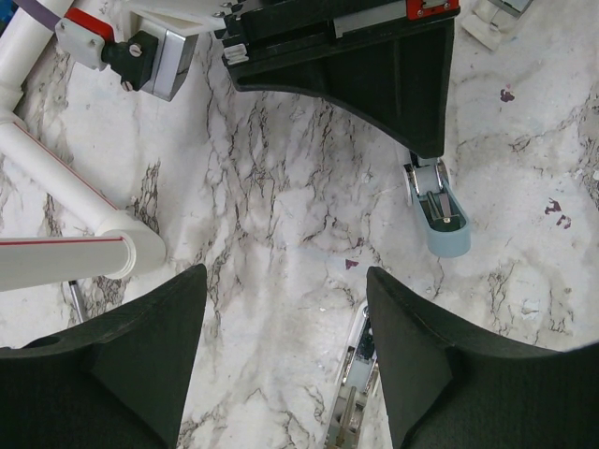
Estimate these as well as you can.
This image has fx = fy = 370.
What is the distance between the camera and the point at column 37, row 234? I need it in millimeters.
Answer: 316
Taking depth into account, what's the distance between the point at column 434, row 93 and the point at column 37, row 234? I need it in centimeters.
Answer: 33.3
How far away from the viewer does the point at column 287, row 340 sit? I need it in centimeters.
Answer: 27.2
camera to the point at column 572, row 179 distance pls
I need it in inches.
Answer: 9.2
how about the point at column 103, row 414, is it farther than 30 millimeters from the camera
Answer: Yes.
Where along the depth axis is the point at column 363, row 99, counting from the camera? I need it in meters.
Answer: 0.186
